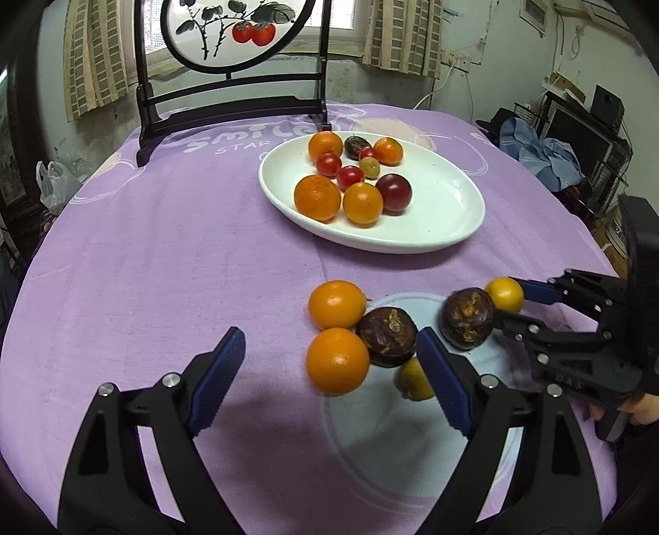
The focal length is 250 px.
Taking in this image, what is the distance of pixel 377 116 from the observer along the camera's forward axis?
18.01 inches

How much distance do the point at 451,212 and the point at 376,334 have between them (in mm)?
187

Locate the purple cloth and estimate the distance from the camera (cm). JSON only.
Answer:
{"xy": [165, 247], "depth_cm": 20.1}

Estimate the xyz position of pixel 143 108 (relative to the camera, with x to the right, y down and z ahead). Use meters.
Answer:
(-0.336, -0.277, 0.300)

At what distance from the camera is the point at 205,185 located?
26.8 centimetres

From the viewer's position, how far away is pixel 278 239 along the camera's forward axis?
0.218 m

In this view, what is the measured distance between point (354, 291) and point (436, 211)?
0.164m

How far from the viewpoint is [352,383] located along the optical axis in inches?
4.81

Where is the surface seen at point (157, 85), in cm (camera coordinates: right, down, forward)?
(-70.1, -71.8, 66.2)

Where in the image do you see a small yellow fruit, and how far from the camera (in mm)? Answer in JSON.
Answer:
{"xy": [413, 381], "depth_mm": 130}

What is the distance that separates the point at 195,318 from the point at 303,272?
3.58 inches

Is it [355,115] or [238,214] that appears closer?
[238,214]

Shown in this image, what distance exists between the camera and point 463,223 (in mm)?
235

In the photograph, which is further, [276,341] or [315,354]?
[276,341]

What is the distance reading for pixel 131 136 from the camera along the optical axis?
407mm

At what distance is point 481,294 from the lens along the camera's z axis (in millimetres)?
161

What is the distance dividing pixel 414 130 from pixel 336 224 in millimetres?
321

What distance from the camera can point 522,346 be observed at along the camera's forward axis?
0.523 feet

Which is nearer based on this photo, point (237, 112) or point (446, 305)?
point (446, 305)

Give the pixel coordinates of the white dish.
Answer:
(445, 231)
